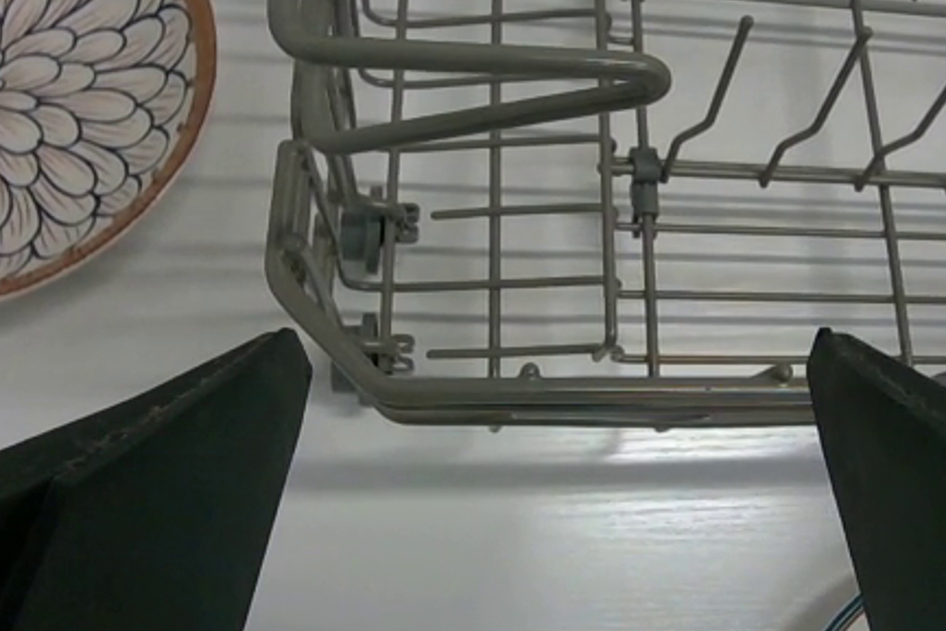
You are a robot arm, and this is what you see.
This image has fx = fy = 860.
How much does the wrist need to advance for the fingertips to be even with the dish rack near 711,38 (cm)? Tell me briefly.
26.9 cm ahead.
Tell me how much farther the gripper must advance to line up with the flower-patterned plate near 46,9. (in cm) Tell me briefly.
Roughly 24.3 cm.
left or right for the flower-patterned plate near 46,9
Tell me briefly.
The flower-patterned plate near 46,9? left.
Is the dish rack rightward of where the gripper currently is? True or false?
True
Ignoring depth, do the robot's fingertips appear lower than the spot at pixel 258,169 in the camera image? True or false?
True.
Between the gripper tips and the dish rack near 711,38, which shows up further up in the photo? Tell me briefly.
In the photo, the dish rack near 711,38 appears further up.
